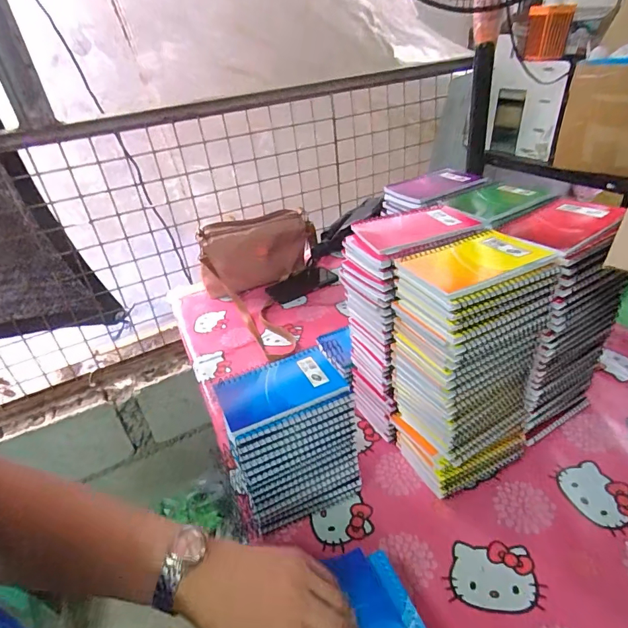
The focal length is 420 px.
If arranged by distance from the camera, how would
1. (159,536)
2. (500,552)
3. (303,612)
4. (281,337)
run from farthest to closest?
(281,337)
(500,552)
(159,536)
(303,612)

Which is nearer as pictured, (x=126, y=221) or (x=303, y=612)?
(x=303, y=612)

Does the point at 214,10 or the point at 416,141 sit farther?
the point at 416,141

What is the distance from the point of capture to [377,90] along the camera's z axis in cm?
105.2

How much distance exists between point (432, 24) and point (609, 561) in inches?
73.99

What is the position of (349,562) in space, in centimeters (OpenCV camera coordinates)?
(3.4, 23.7, 39.6)

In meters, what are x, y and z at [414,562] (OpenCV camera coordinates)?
(0.108, 0.266, 0.447)

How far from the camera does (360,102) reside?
1047mm

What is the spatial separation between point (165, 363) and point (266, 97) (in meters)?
0.704

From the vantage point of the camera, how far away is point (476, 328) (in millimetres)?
384

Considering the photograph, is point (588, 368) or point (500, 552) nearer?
point (500, 552)

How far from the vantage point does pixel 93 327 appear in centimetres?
98.7

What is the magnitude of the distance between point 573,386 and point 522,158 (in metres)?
0.733

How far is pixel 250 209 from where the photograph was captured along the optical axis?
1.026 metres

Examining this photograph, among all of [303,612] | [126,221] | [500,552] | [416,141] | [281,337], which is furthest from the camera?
[416,141]

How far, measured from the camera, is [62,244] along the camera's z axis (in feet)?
2.956

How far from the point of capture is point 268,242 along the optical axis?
0.921 metres

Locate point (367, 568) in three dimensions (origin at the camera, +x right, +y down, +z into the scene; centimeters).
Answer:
(5.1, 24.0, 39.3)

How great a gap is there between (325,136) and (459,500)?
2.854 ft

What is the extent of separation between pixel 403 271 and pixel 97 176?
0.732 meters

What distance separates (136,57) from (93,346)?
2.181 ft

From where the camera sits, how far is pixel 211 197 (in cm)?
98.2

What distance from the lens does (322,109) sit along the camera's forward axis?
1.003 meters
